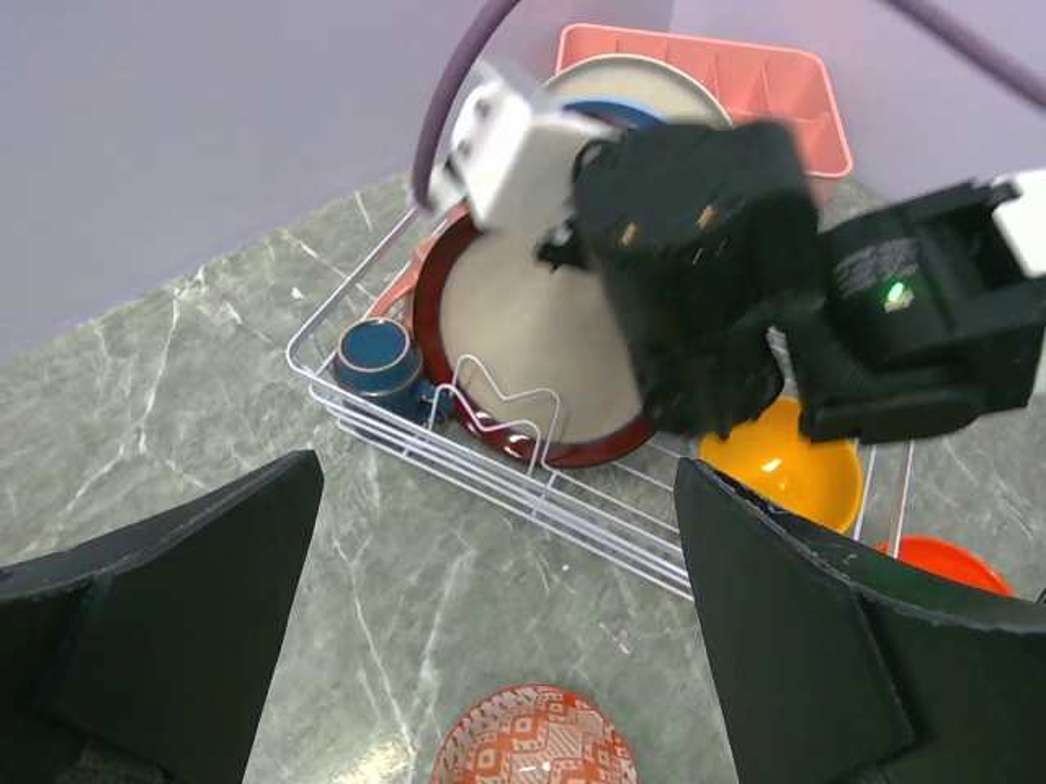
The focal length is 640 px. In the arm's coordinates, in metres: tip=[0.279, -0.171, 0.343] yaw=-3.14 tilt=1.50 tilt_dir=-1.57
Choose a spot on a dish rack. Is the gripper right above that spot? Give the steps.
Dish rack: at (558, 505)
Going straight down, the gripper lands at: (487, 699)
Offset right in the picture ≈ 0.048 m
Offset up in the picture ≈ 0.150 m
Picture right, in the arm's axes = (cos(yaw), sin(yaw)) = (cos(-3.14), sin(-3.14)) = (-1.000, -0.002)
Picture up, in the arm's axes = (-sin(yaw), cos(yaw)) = (0.002, -1.000)
Move = offset right × picture right + offset up × picture up = 0.048 × (-1.000, -0.002) + 0.150 × (0.002, -1.000) = (-0.048, -0.150) m
Target = tip + move = (0.279, -0.171) + (-0.048, -0.150) = (0.231, -0.321) m
Distance to move = √((-0.048)² + (-0.150)²) = 0.157 m
Lined up (within 0.02 m)? 0.157 ≥ 0.02, so no
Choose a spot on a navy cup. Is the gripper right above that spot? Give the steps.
Navy cup: at (381, 356)
Going straight down, the gripper lands at: (487, 699)
Offset right in the picture ≈ -0.084 m
Offset up in the picture ≈ 0.206 m
Picture right, in the arm's axes = (cos(yaw), sin(yaw)) = (cos(-3.14), sin(-3.14)) = (-1.000, -0.002)
Picture up, in the arm's axes = (-sin(yaw), cos(yaw)) = (0.002, -1.000)
Move = offset right × picture right + offset up × picture up = -0.084 × (-1.000, -0.002) + 0.206 × (0.002, -1.000) = (0.084, -0.206) m
Target = tip + move = (0.279, -0.171) + (0.084, -0.206) = (0.363, -0.377) m
Distance to move = √(0.084² + (-0.206)²) = 0.222 m
Lined up (within 0.02 m)? 0.222 ≥ 0.02, so no
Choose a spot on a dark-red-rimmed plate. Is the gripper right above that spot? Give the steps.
Dark-red-rimmed plate: at (523, 351)
Going straight down, the gripper lands at: (487, 699)
Offset right in the picture ≈ 0.015 m
Offset up in the picture ≈ 0.233 m
Picture right, in the arm's axes = (cos(yaw), sin(yaw)) = (cos(-3.14), sin(-3.14)) = (-1.000, -0.002)
Picture up, in the arm's axes = (-sin(yaw), cos(yaw)) = (0.002, -1.000)
Move = offset right × picture right + offset up × picture up = 0.015 × (-1.000, -0.002) + 0.233 × (0.002, -1.000) = (-0.015, -0.233) m
Target = tip + move = (0.279, -0.171) + (-0.015, -0.233) = (0.264, -0.404) m
Distance to move = √((-0.015)² + (-0.233)²) = 0.233 m
Lined up (within 0.02 m)? 0.233 ≥ 0.02, so no
